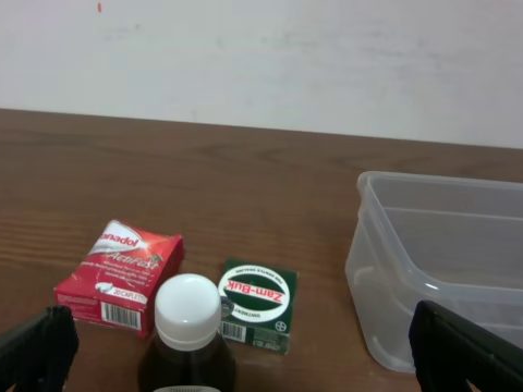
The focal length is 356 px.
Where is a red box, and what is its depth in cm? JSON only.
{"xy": [121, 276], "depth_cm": 26.4}
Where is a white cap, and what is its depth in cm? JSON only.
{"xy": [188, 333], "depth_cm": 15.4}
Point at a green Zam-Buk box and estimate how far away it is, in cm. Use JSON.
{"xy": [256, 305], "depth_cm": 26.5}
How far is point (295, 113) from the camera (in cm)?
59.6
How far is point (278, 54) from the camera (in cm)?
54.4
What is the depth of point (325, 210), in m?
0.42
